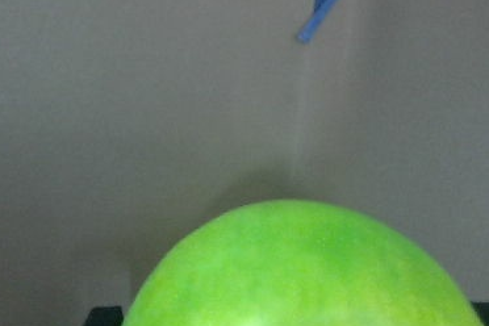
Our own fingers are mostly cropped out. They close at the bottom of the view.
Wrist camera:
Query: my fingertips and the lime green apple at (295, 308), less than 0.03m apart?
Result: No.
